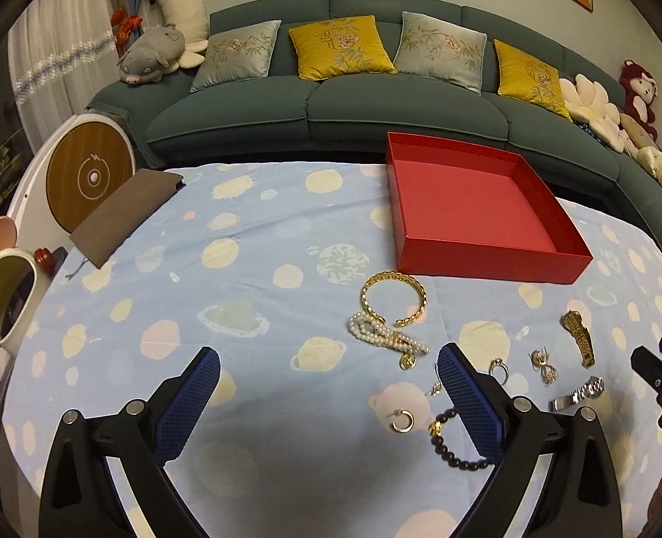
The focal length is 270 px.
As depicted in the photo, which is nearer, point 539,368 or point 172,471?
point 172,471

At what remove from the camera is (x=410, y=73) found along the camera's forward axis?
94.1cm

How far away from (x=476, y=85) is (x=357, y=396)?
1.31 metres

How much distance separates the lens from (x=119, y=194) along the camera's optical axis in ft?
1.21

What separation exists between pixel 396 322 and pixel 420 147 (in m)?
0.29

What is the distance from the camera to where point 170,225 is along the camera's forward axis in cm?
32.6

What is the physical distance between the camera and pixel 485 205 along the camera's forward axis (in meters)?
0.33

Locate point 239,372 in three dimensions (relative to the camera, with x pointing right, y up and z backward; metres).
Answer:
(-0.073, -0.083, -0.198)

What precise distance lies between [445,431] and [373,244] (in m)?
0.19

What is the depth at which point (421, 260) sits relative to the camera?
23.8 centimetres

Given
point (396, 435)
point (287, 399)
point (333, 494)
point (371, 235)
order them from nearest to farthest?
1. point (333, 494)
2. point (396, 435)
3. point (287, 399)
4. point (371, 235)

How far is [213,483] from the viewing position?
0.448 feet

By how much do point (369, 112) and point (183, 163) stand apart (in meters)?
0.81

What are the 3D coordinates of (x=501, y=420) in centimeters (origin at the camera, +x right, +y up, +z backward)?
(5.0, -4.4, -5.9)

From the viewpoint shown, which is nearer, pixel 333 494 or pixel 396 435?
pixel 333 494

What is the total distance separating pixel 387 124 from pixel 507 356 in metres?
0.78

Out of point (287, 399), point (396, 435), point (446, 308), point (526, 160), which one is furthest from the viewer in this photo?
point (526, 160)

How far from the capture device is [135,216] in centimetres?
33.1

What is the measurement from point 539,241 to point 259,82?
110.5 centimetres

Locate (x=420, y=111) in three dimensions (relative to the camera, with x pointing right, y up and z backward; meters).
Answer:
(0.286, 0.507, -0.732)

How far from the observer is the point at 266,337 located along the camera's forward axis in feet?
0.72

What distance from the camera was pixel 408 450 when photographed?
155mm

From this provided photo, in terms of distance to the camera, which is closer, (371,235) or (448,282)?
(448,282)
